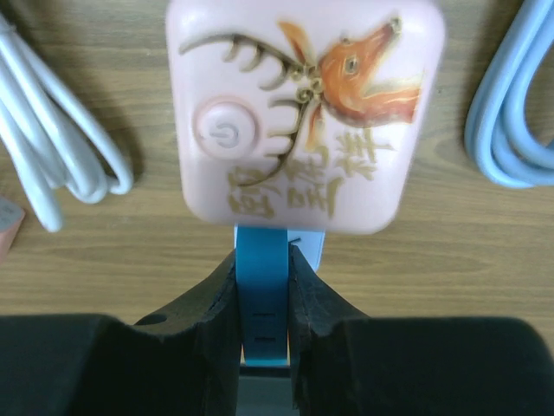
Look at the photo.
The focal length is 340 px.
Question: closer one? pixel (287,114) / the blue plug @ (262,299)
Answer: pixel (287,114)

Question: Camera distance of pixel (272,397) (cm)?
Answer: 29.4

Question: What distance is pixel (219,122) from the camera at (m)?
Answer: 0.072

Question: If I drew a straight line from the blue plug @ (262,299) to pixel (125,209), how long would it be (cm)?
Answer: 11.9

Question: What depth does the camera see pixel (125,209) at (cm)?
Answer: 19.4

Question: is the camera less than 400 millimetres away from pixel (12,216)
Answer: yes

